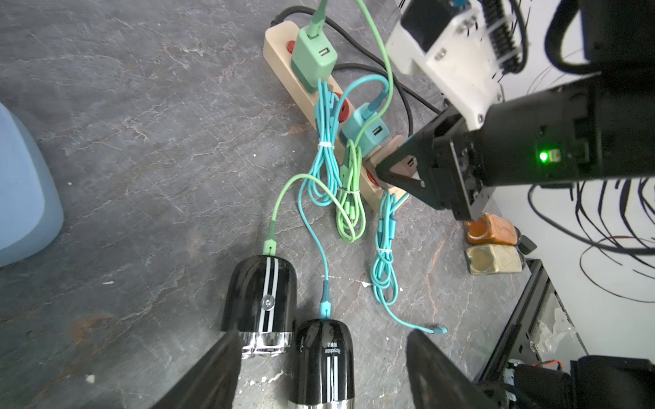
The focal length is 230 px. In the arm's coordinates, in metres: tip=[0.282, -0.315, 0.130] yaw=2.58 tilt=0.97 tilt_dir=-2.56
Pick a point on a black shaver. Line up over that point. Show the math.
Black shaver: pixel (260, 300)
Going straight down, the gripper lands at: (261, 323)
Error right in the picture ≈ -0.002 m
Error up in the picture ≈ 0.014 m
Picture right, in the arm's axes = (cos(yaw), sin(yaw)) = (cos(2.58), sin(2.58)) = (-0.846, 0.533)
Picture up, in the arm's axes = (-sin(yaw), cos(yaw)) = (-0.533, -0.846)
Move = error right × picture right + error up × picture up = -0.002 × (-0.846, 0.533) + 0.014 × (-0.533, -0.846) = (-0.006, -0.013) m
Target = tip + move = (0.282, -0.315) + (-0.006, -0.013) = (0.276, -0.328) m
Length of the move = √((-0.006)² + (-0.013)²) = 0.014 m
Lined up already (within 0.02 m)? 0.014 < 0.02, so yes
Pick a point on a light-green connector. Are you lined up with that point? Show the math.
Light-green connector: pixel (315, 54)
Going straight down, the gripper lands at: (261, 323)
Error right in the picture ≈ 0.014 m
Error up in the picture ≈ 0.218 m
Picture right, in the arm's axes = (cos(yaw), sin(yaw)) = (cos(2.58), sin(2.58)) = (-0.846, 0.533)
Picture up, in the arm's axes = (-sin(yaw), cos(yaw)) = (-0.533, -0.846)
Move = error right × picture right + error up × picture up = 0.014 × (-0.846, 0.533) + 0.218 × (-0.533, -0.846) = (-0.128, -0.177) m
Target = tip + move = (0.282, -0.315) + (-0.128, -0.177) = (0.154, -0.492) m
Length of the move = √((-0.128)² + (-0.177)²) = 0.218 m
Lined up (within 0.02 m)? 0.218 ≥ 0.02, so no
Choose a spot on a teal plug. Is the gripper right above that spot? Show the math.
Teal plug: pixel (376, 132)
Going straight down, the gripper lands at: (261, 323)
Error right in the picture ≈ 0.088 m
Error up in the picture ≈ 0.164 m
Picture right, in the arm's axes = (cos(yaw), sin(yaw)) = (cos(2.58), sin(2.58)) = (-0.846, 0.533)
Picture up, in the arm's axes = (-sin(yaw), cos(yaw)) = (-0.533, -0.846)
Move = error right × picture right + error up × picture up = 0.088 × (-0.846, 0.533) + 0.164 × (-0.533, -0.846) = (-0.162, -0.092) m
Target = tip + move = (0.282, -0.315) + (-0.162, -0.092) = (0.120, -0.407) m
Length of the move = √((-0.162)² + (-0.092)²) = 0.186 m
Lined up (within 0.02 m)? 0.186 ≥ 0.02, so no
